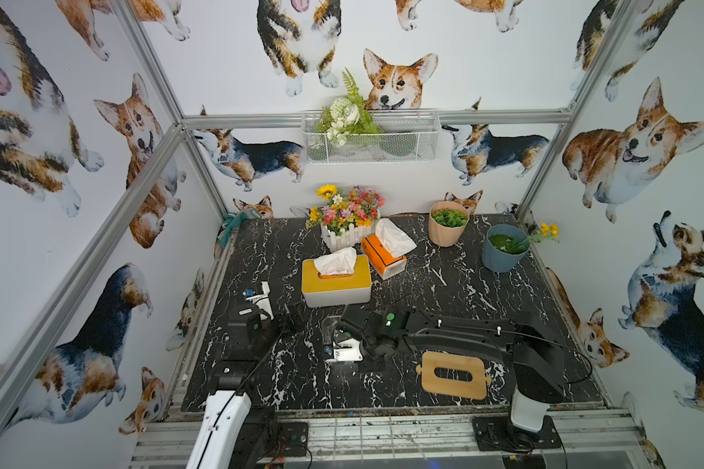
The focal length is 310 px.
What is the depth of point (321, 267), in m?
0.934
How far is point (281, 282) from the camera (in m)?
1.052
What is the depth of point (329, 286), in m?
0.930
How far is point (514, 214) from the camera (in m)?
1.281
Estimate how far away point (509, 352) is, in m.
0.459
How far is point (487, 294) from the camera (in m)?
1.021
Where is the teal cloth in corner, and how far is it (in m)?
(231, 220), 1.209 m
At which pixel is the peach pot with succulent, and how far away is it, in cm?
(448, 220), 104.5 cm
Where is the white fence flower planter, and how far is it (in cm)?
(344, 218), 103.5 cm
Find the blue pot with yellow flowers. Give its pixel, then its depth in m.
(506, 246), 1.051 m
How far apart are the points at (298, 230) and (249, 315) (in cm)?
64.1
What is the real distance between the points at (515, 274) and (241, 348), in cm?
90.3
